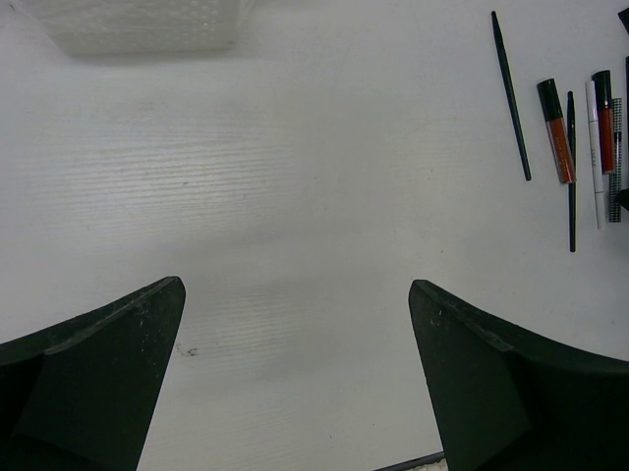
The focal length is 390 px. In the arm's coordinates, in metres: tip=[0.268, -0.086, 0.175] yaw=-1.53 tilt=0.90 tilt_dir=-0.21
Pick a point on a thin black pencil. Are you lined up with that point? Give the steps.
Thin black pencil: pixel (503, 61)
Where the gripper would land, going straight down: (243, 258)
Offset right in the image ≈ 0.237 m
Offset up in the image ≈ 0.182 m
Image right, in the arm's axes = (cos(yaw), sin(yaw)) = (cos(-1.53), sin(-1.53)) = (0.041, -0.999)
Image up, in the arm's axes = (-sin(yaw), cos(yaw)) = (0.999, 0.041)
Move = offset right × image right + offset up × image up = 0.237 × (0.041, -0.999) + 0.182 × (0.999, 0.041) = (0.192, -0.229) m
New position = tip + move = (0.268, -0.086) + (0.192, -0.229) = (0.460, -0.315) m
Length of the move = √(0.192² + (-0.229)²) = 0.299 m
Lined up (within 0.02 m)? 0.299 ≥ 0.02, so no
